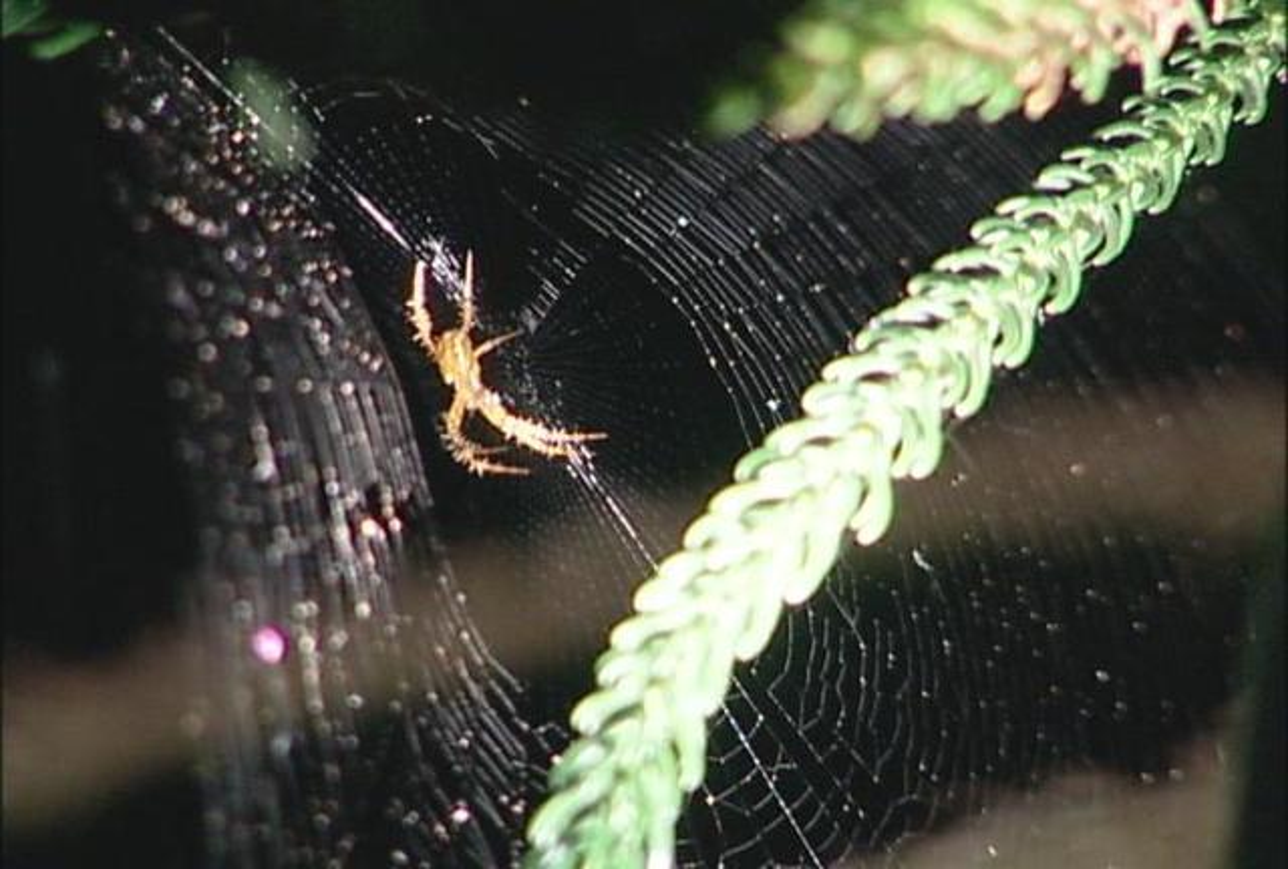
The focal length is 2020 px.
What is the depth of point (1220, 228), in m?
0.16
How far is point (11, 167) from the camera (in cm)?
11.9
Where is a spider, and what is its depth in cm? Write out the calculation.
Position in the image: (475, 391)
Edge pixels: (411, 276), (528, 471)
Apparent size = sqrt((528 - 411)^2 + (471 - 276)^2) = 227 px
Physical size ≈ 2.3 cm
Distance = focal length * physical size / apparent size = 2020 * 2.3 / 227 = 20.5 cm
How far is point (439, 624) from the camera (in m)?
0.17
